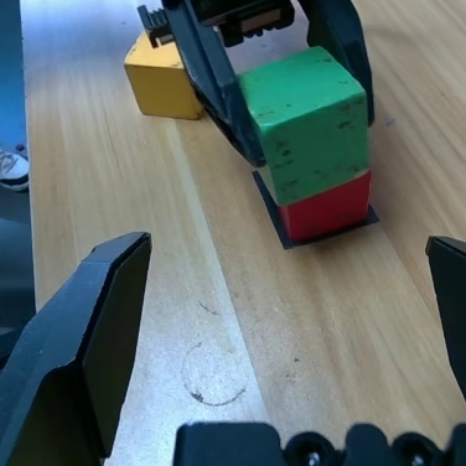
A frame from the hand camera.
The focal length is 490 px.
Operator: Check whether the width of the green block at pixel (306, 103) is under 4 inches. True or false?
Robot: true
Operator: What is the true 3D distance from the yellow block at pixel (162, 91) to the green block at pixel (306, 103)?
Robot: 5.5 inches
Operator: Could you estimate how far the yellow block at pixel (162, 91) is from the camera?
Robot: 11.4 inches
